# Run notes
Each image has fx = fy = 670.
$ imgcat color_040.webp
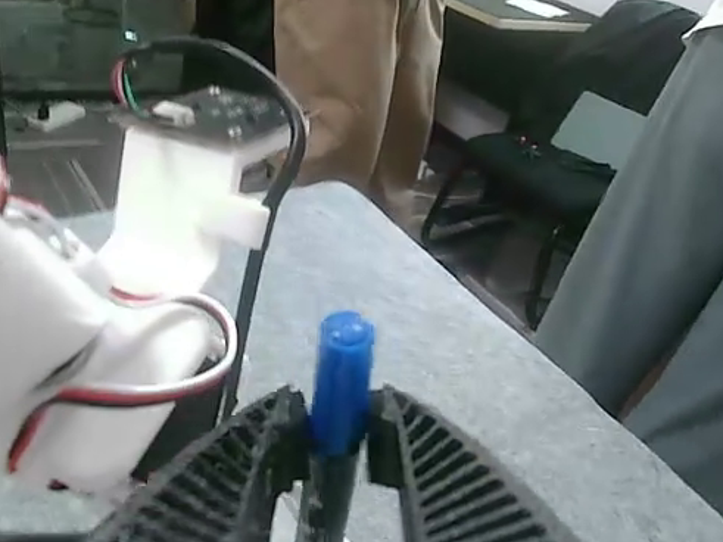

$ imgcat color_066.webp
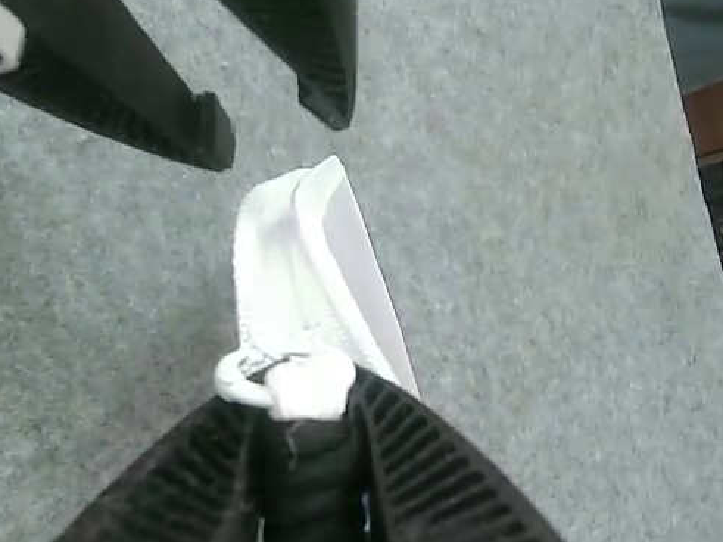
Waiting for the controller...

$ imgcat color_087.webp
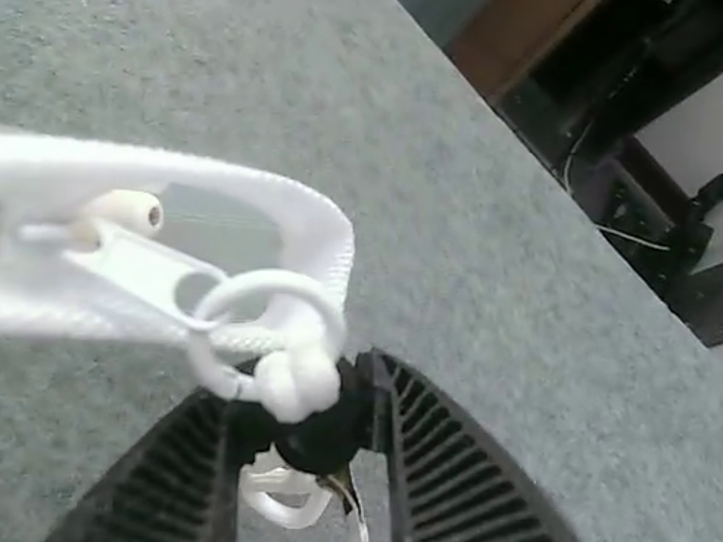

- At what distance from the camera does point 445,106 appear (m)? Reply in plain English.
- Close to 0.48 meters.
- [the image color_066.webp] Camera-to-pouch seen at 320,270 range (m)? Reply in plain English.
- Roughly 0.14 meters.
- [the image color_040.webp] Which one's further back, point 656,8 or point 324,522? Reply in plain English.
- Point 656,8 is further.
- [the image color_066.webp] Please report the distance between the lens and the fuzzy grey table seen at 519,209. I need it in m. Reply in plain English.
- Roughly 0.42 meters from the viewpoint.
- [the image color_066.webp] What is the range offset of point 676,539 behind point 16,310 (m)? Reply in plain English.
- 0.17 meters more distance.
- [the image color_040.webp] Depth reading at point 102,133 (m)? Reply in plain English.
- Somewhere near 1.85 meters.
